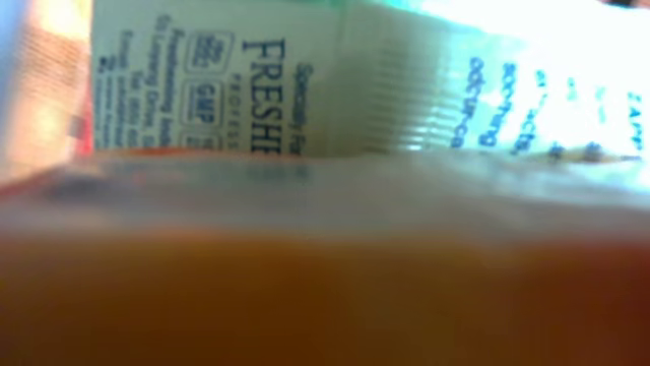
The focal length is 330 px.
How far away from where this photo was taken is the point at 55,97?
11.3 cm

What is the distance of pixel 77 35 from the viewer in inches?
4.43

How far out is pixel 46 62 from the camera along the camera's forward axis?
11.3 cm

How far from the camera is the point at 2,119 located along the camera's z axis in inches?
4.61

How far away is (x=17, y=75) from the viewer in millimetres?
115

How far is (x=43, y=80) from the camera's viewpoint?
0.373ft
